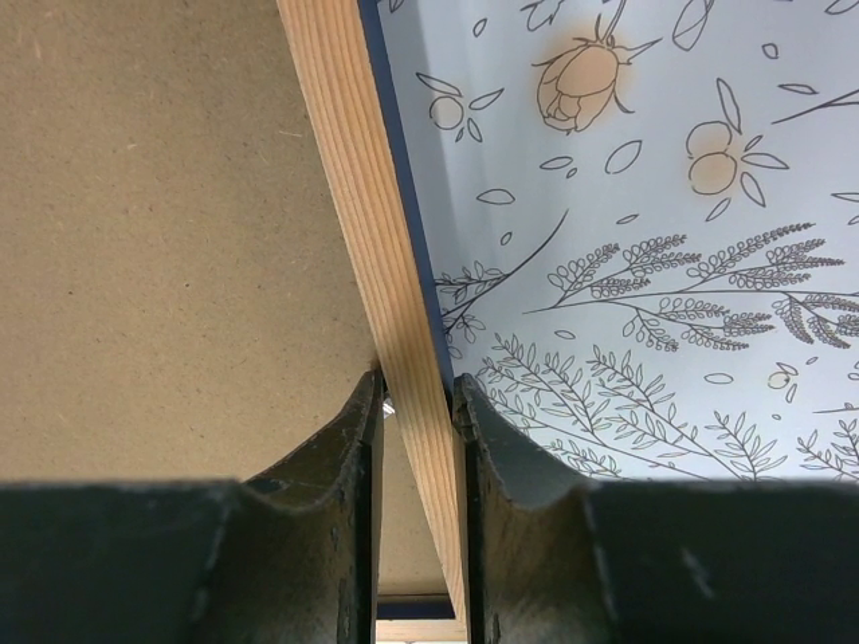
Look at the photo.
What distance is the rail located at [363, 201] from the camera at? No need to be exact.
Roughly 0.12m.

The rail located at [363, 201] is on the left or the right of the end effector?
Left, as far as I can tell.

